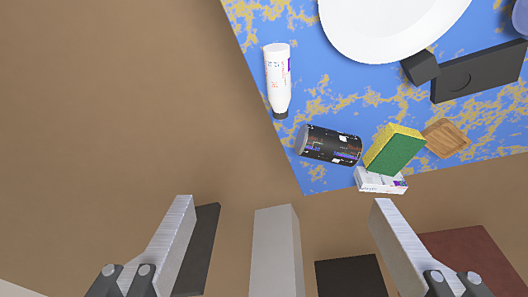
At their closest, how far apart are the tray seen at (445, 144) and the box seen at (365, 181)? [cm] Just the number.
8.1
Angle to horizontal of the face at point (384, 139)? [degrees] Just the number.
89
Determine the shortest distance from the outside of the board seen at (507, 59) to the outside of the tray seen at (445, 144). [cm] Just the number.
5.3
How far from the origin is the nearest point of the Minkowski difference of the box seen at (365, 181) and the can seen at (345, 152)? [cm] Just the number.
5.9
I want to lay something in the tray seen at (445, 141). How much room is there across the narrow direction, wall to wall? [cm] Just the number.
4.6
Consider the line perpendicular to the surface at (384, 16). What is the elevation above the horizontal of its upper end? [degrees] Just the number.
90
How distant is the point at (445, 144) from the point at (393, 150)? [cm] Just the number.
13.0
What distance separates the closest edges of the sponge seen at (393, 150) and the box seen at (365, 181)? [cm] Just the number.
1.1
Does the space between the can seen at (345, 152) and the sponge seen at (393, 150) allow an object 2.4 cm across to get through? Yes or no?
yes
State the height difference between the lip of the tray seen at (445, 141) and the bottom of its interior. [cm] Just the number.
0.8
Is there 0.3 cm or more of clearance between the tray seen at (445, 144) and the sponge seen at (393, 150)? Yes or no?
yes
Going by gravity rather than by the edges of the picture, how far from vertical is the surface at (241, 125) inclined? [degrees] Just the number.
90
